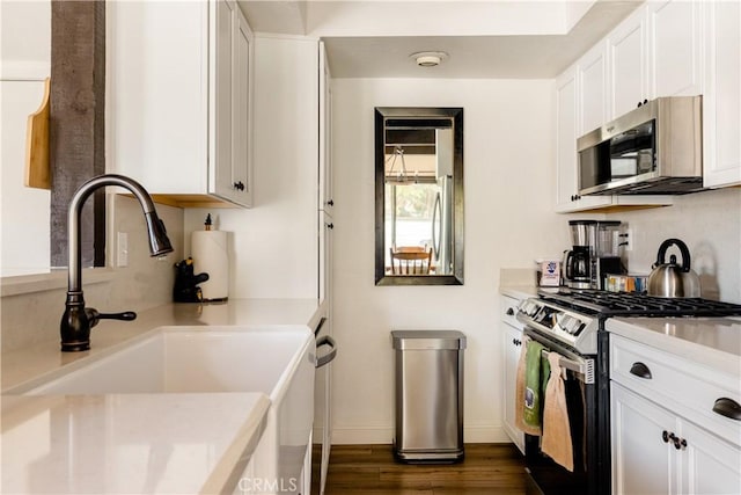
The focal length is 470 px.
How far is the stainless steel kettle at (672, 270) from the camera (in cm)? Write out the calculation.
Edge pixels: (673, 238), (673, 297)
True span ≈ 25.3 cm
Span in pixels = 297 - 238 = 59 px
Distance = focal length * true span / span in pixels = 470 * 25.3 / 59 = 201.5 cm
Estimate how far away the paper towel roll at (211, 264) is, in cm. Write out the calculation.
Edge pixels: (208, 230), (212, 300)
True span ≈ 32.9 cm
Span in pixels = sqrt((212 - 208)^2 + (300 - 230)^2) = 70 px
Distance = focal length * true span / span in pixels = 470 * 32.9 / 70 = 220.9 cm
